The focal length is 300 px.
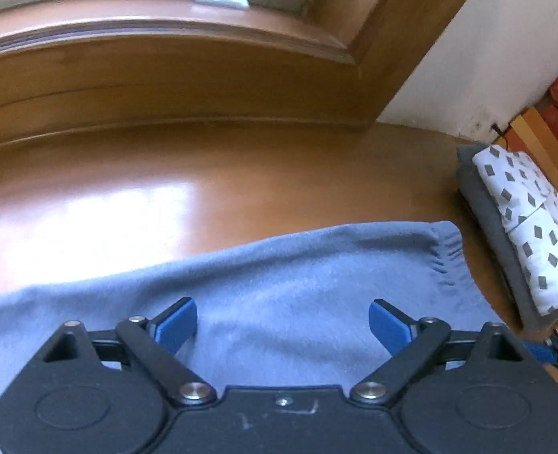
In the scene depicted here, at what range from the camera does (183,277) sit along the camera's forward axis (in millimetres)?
144

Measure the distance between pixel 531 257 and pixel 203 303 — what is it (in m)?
0.309

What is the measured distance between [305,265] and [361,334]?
5.3 centimetres

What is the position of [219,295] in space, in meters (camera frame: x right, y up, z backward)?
(-0.031, -0.036, -0.151)

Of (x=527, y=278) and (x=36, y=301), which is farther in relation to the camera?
(x=527, y=278)

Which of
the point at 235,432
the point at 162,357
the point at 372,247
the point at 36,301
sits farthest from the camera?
the point at 372,247

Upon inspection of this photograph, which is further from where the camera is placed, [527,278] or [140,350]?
[527,278]

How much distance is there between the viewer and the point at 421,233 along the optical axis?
21.9 cm

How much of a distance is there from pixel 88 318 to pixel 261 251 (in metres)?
0.102

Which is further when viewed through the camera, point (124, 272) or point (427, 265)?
point (427, 265)

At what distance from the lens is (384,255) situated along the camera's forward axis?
0.208m

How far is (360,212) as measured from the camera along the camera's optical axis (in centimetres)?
25.0

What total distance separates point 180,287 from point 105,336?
65 mm

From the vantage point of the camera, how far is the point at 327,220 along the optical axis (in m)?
0.228

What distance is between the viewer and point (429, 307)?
0.193 m

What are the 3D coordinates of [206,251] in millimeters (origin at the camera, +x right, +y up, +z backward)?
(-44, -14, -175)

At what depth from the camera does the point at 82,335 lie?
0.073 meters

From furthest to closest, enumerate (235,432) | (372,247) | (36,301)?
1. (372,247)
2. (36,301)
3. (235,432)

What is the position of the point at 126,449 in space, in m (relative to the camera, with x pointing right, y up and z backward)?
(-0.026, -0.038, -0.035)

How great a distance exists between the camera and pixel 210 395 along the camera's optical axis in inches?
2.15

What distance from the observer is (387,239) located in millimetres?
208

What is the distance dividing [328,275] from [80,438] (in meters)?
0.159

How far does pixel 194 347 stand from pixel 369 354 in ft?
0.315
